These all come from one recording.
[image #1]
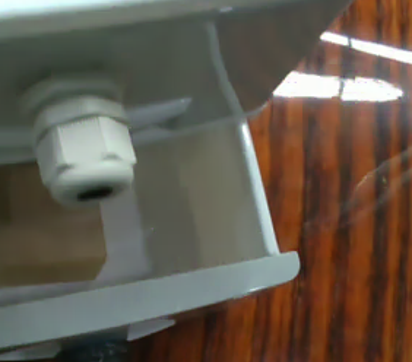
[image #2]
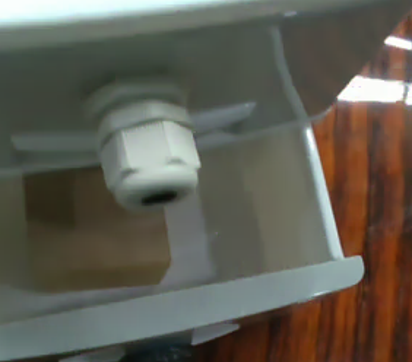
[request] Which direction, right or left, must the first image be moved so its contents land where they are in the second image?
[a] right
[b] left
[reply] [a]
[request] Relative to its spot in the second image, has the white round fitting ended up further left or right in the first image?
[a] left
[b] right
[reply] [a]
